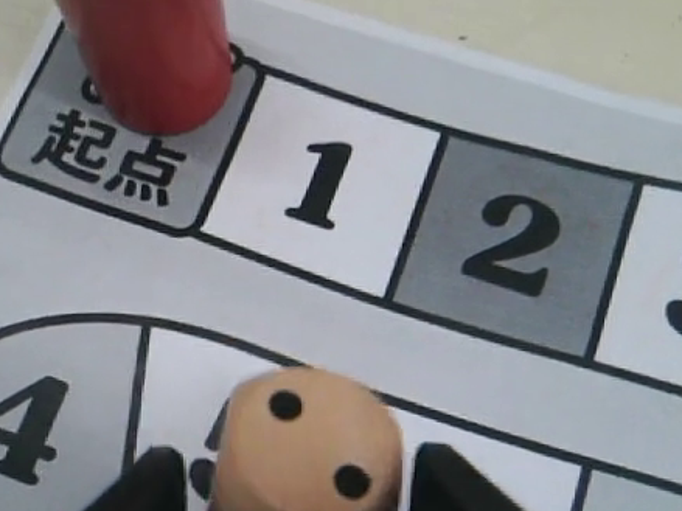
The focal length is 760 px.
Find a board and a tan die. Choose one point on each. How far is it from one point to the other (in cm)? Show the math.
Board: pixel (510, 246), depth ≈ 17.7 cm
Tan die: pixel (303, 471), depth ≈ 10.6 cm
Difference across the image ≈ 6.3 cm
Depth difference = 17.7 − 10.6 = 7.1 cm
Total distance = √(difference across the image² + depth difference²) = √(6.3² + 7.1²) = 9.5 cm
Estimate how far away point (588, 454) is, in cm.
16.4
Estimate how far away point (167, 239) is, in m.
0.18
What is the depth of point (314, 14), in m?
0.19
